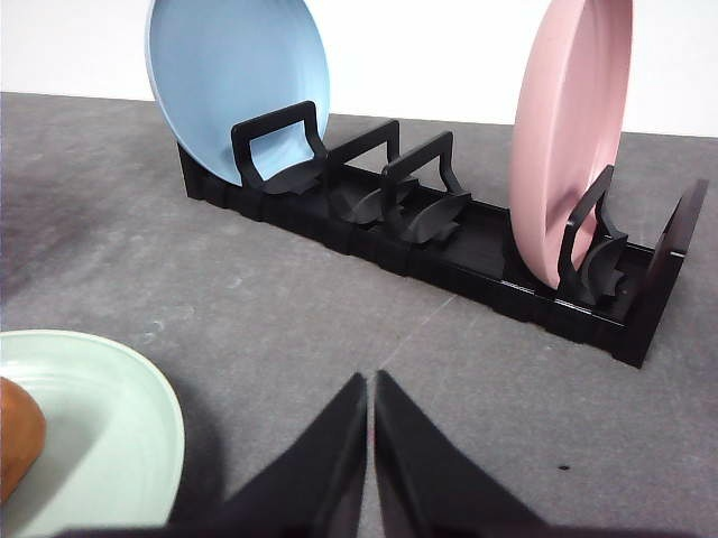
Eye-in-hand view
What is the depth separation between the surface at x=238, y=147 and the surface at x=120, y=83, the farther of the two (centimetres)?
About 31.9 cm.
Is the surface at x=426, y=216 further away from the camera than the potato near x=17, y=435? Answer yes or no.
Yes.
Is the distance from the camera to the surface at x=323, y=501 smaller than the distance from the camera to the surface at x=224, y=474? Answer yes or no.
Yes.
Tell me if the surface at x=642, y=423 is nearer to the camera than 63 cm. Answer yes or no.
Yes.
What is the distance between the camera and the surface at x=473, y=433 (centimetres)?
About 26.0 cm.
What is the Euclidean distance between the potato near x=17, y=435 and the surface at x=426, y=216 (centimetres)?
About 29.8 cm.
